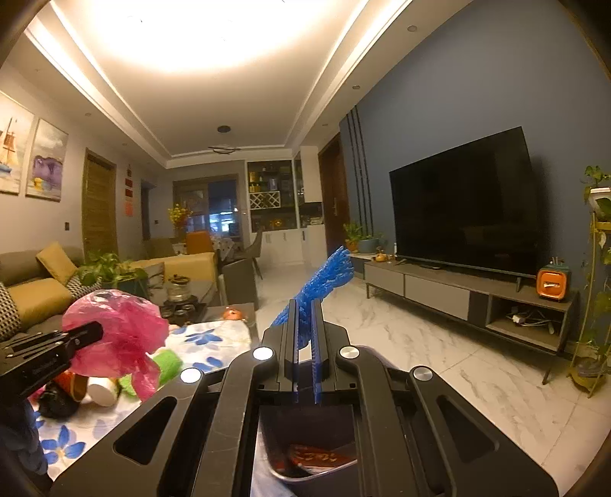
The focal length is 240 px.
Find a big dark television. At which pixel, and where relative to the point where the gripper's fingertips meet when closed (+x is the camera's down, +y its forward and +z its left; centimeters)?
(463, 202), offset (-36.7, 117.8, -108.0)

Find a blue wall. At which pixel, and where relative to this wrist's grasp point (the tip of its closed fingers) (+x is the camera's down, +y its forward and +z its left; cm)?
(477, 95), offset (-110.3, 88.7, -118.8)

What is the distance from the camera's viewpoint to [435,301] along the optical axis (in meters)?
1.366

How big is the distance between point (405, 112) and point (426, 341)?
1.997 meters

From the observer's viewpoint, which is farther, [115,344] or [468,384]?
[468,384]

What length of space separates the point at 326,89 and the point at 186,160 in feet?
10.908

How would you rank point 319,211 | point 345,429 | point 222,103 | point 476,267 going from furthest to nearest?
point 319,211 → point 222,103 → point 476,267 → point 345,429

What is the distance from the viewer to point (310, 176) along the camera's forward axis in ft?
14.782

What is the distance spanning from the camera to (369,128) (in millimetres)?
2539

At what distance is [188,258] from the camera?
2.093 metres

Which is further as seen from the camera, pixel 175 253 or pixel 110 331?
pixel 175 253

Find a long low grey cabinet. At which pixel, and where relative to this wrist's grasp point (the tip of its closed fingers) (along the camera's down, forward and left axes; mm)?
(451, 294), offset (225, 1090, -895)

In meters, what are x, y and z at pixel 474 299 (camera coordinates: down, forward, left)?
(0.265, 1.040, -0.942)

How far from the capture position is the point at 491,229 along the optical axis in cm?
111.1

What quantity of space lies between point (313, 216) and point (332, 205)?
2.188ft

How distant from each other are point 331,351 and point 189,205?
17.598ft

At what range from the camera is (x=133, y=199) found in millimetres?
3433

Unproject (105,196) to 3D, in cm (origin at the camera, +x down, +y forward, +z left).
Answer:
(-80.7, 250.0, 292.7)

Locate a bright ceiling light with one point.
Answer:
(187, 34)

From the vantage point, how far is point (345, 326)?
178.0 centimetres

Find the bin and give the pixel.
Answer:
(305, 464)

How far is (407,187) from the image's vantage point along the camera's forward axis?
187.2cm
